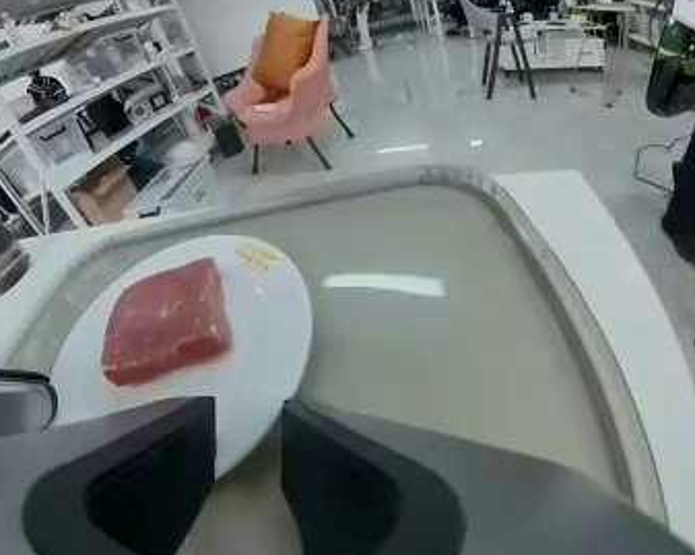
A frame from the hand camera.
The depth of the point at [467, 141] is 185 centimeters.
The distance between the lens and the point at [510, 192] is 19 centimeters.
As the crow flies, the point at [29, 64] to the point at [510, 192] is 260 centimeters.
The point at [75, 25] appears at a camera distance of 105 centimeters.
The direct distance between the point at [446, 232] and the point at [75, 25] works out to 238 centimeters.
